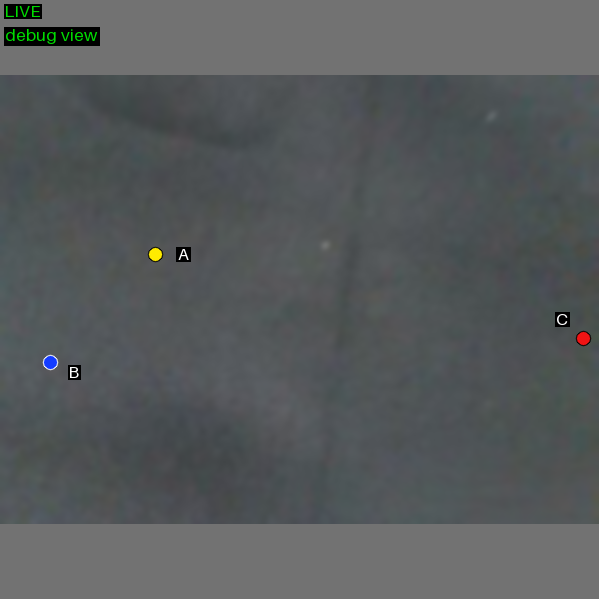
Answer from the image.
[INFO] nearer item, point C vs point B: point B
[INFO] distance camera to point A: 17.6 centimeters
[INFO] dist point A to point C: 10.2 centimeters
